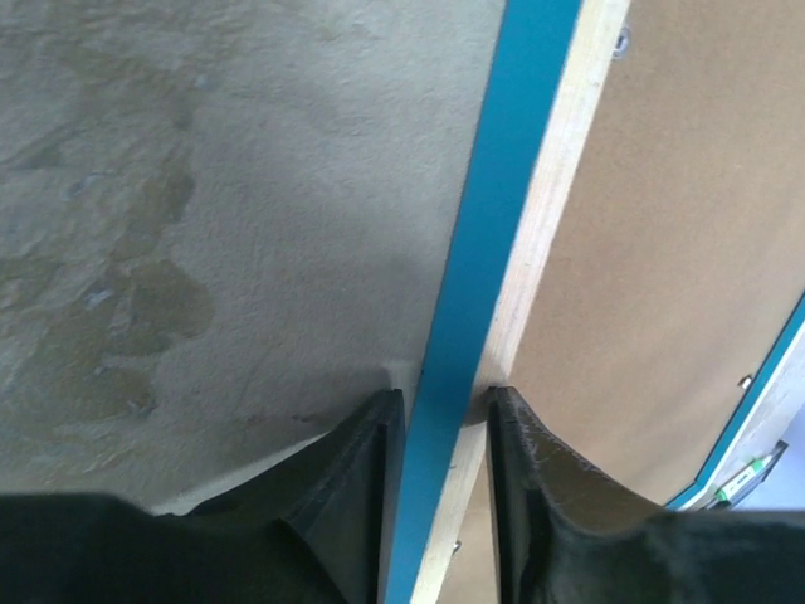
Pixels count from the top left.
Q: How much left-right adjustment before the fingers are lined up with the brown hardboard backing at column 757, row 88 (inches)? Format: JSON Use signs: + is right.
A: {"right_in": 4.3}
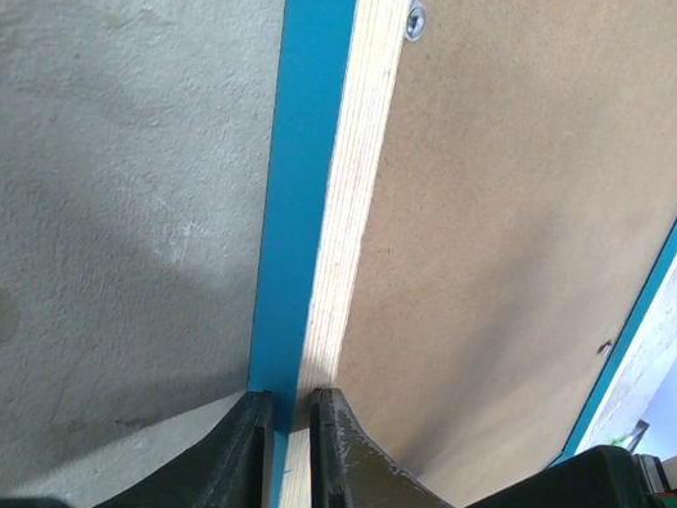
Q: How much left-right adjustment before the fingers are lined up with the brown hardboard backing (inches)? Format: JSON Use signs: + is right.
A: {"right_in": 3.6}
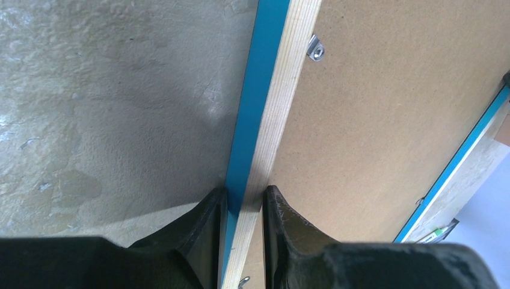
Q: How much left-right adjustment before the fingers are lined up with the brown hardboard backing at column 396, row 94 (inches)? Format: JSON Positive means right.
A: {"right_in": 4.2}
